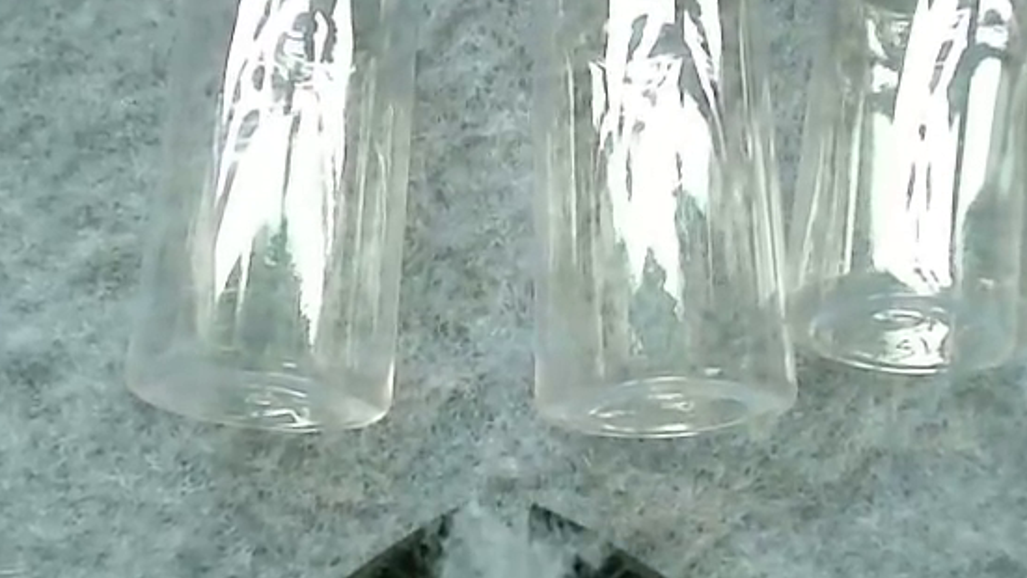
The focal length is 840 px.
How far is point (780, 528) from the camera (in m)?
0.15
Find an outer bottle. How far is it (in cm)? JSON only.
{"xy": [271, 202], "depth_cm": 13.4}
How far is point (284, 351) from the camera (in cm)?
12.9
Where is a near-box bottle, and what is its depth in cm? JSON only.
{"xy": [923, 163], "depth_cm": 14.3}
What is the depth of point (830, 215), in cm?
16.6
